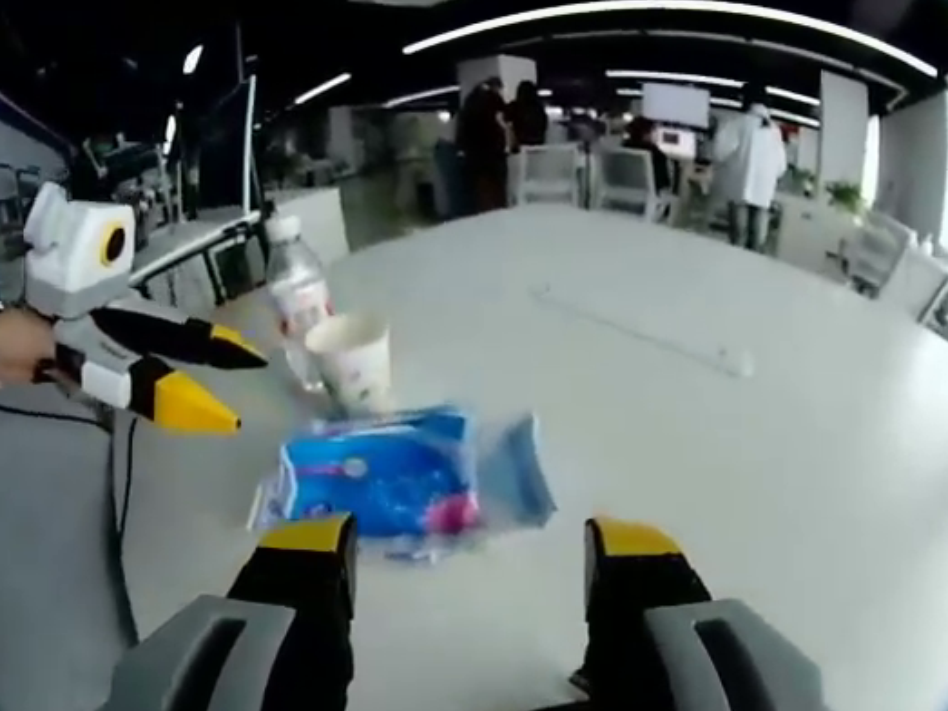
- If a ripple spread out evenly in all directions from the camera, which object would it pass second, the paper cup or the thin white strip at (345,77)?
- the thin white strip
- Which vertical line of a 3x3 composition grid lies farther from the bottle at (296,282): right or left?
- right
- Under the convention that brightness falls off with distance from the lens in a depth image, which object shows up more dimly, the thin white strip or the paper cup?
- the thin white strip
- Right or left: which direction should I push the bottle at (296,282) to close its gap with the photo's centre line?
- right
